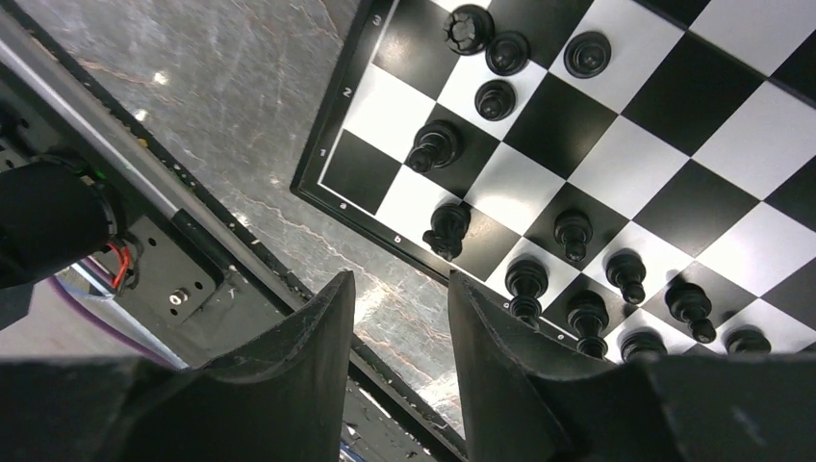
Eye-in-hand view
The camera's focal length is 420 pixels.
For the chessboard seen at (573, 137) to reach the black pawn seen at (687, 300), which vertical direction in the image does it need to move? down
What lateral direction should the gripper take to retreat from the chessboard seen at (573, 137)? left
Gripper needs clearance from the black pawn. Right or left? left
